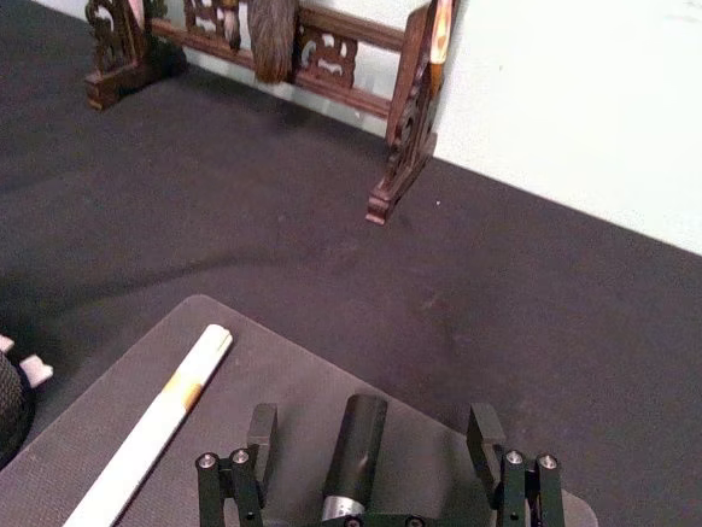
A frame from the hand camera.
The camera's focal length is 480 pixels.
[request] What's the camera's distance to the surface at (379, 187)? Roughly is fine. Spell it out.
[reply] thirty-two centimetres
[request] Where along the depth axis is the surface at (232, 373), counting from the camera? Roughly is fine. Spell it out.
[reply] twenty-four centimetres
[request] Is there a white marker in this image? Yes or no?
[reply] yes
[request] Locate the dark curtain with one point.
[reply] not in the image
